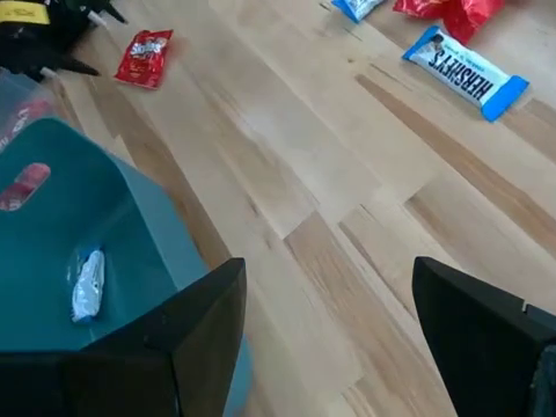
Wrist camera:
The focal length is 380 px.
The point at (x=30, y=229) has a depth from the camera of 38 cm.
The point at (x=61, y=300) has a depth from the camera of 39 cm.
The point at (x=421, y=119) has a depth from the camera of 28 cm.
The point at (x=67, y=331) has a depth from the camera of 38 cm.
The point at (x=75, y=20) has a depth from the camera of 54 cm.
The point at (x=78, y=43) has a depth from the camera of 56 cm.
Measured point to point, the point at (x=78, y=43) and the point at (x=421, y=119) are 51 cm apart.
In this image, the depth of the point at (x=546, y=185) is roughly 23 cm.
